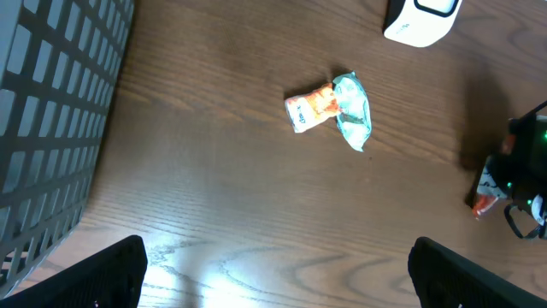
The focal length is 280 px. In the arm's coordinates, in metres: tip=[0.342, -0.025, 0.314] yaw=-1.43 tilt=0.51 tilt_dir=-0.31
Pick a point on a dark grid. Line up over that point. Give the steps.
Dark grid: pixel (48, 159)
Going straight down, the gripper lands at: (221, 177)
Offset right in the picture ≈ -0.142 m
Offset up in the picture ≈ 0.027 m
Picture right, in the arm's axes = (cos(yaw), sin(yaw)) = (cos(-1.43), sin(-1.43)) = (0.140, -0.990)
Picture up, in the arm's axes = (-sin(yaw), cos(yaw)) = (0.990, 0.140)
Move = offset right × picture right + offset up × picture up = -0.142 × (0.140, -0.990) + 0.027 × (0.990, 0.140) = (0.007, 0.144) m
Target = tip + move = (0.342, -0.025) + (0.007, 0.144) = (0.349, 0.119) m
Length of the move = √(0.007² + 0.144²) = 0.144 m
Lined up already (within 0.02 m)? 0.144 ≥ 0.02, so no
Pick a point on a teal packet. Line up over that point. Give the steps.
Teal packet: pixel (354, 116)
Going straight down, the gripper lands at: (221, 177)
Offset right in the picture ≈ 0.190 m
Offset up in the picture ≈ 0.091 m
Picture right, in the arm's axes = (cos(yaw), sin(yaw)) = (cos(-1.43), sin(-1.43)) = (0.140, -0.990)
Picture up, in the arm's axes = (-sin(yaw), cos(yaw)) = (0.990, 0.140)
Move = offset right × picture right + offset up × picture up = 0.190 × (0.140, -0.990) + 0.091 × (0.990, 0.140) = (0.117, -0.175) m
Target = tip + move = (0.342, -0.025) + (0.117, -0.175) = (0.459, -0.200) m
Length of the move = √(0.117² + (-0.175)²) = 0.211 m
Lined up already (within 0.02 m)? 0.211 ≥ 0.02, so no
